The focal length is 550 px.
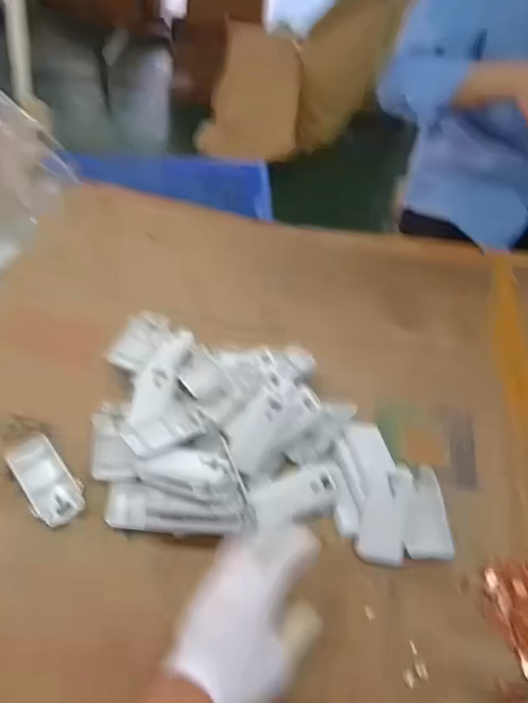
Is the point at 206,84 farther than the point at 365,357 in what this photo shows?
Yes

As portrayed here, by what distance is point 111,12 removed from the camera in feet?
7.877

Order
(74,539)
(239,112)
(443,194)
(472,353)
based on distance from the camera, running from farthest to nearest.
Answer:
(239,112) → (443,194) → (472,353) → (74,539)

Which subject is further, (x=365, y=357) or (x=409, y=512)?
(x=365, y=357)

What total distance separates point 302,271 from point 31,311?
0.386 meters

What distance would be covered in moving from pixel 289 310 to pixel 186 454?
0.328 metres

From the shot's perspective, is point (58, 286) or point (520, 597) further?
point (58, 286)

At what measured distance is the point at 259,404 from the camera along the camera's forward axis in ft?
1.868

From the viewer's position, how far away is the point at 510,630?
1.659ft

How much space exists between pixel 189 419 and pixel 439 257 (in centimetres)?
43.8

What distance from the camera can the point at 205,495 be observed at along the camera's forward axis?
0.514m

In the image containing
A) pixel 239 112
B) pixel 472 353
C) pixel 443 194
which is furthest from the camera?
pixel 239 112

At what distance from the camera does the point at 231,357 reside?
63.5 cm

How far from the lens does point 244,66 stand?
2.234m

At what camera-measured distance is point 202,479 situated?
20.42 inches

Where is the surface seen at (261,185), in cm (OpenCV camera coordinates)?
(-1.0, -41.7, 140.6)

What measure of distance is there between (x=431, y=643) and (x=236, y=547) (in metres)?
0.211

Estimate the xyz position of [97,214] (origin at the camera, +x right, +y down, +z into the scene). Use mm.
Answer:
(-244, -198, 786)

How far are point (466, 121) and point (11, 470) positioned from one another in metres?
0.920

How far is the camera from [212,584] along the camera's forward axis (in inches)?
16.39

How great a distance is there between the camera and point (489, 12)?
953 mm

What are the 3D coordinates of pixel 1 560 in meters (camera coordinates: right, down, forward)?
(-0.256, 0.204, 0.502)

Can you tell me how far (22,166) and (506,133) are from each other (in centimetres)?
80.0
